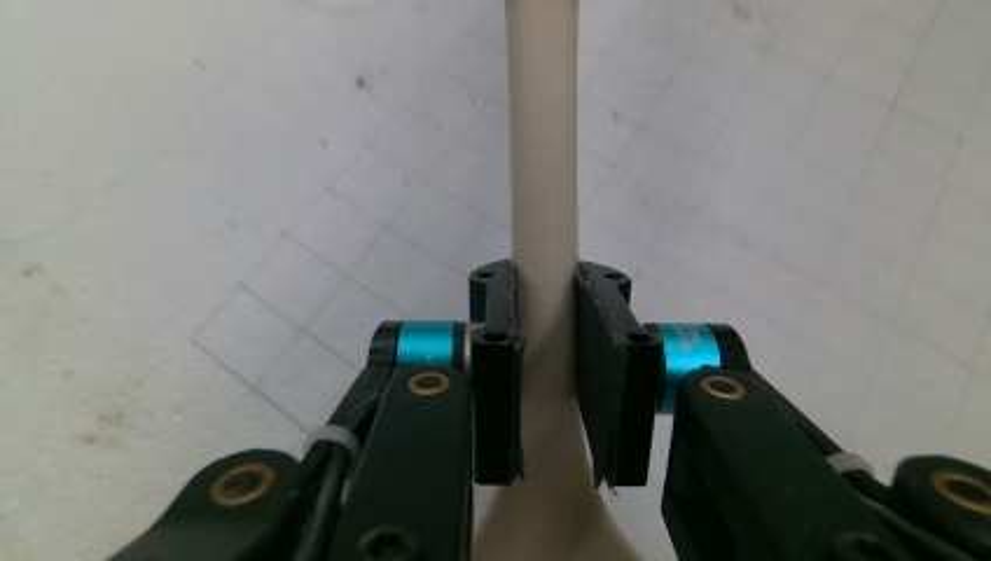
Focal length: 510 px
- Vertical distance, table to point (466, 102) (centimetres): 0.0
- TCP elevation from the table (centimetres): 3.3
